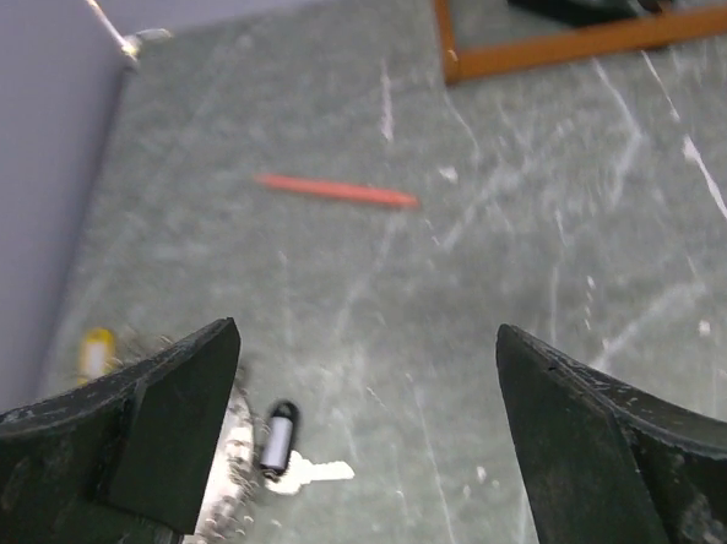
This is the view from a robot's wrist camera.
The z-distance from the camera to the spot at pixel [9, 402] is 36.8cm.
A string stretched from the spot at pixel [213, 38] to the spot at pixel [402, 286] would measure 38.9cm.
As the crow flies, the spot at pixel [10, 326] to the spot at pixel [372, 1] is 46.3cm.
